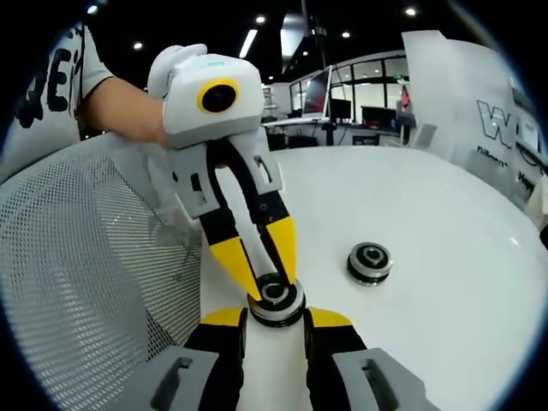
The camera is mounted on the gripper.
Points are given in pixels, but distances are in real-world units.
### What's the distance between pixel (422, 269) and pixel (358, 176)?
0.273 m

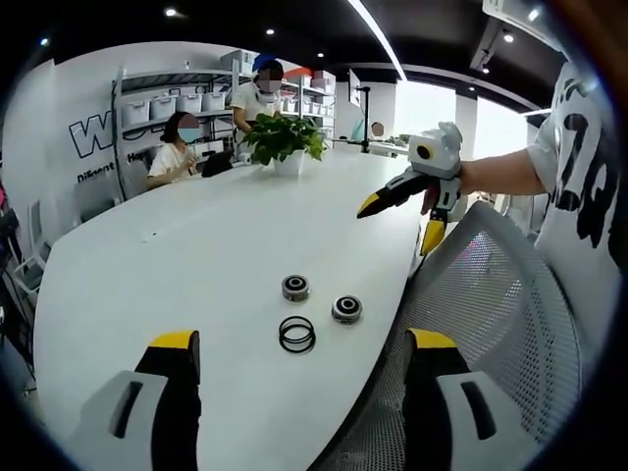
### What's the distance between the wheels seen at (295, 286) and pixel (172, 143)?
1.379 m

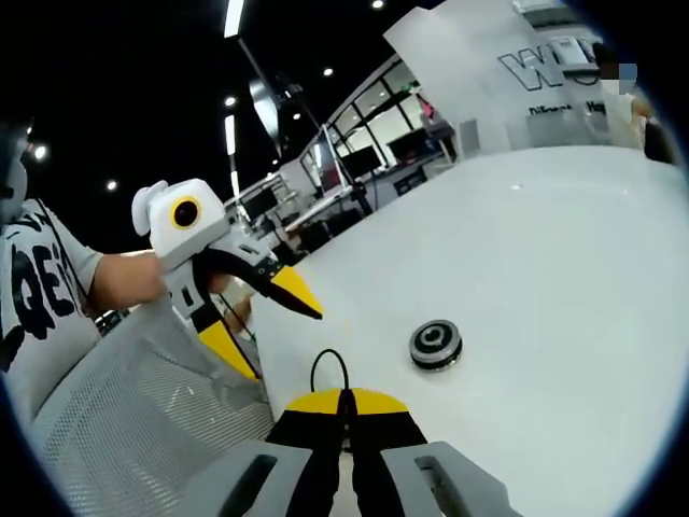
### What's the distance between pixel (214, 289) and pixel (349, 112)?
4.272 m

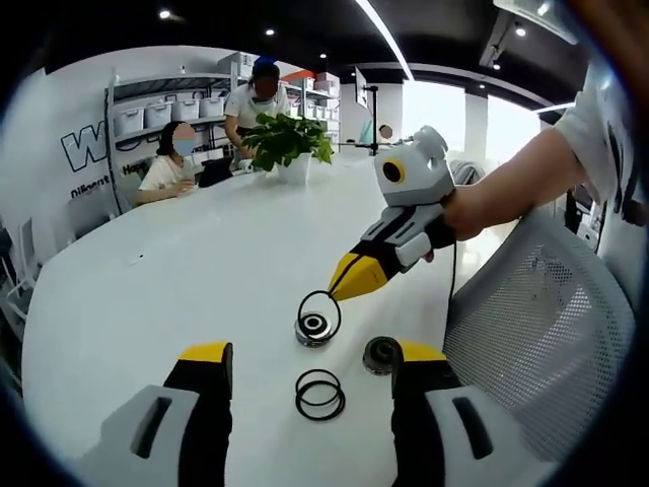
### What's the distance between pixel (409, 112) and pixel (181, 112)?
4.708 m

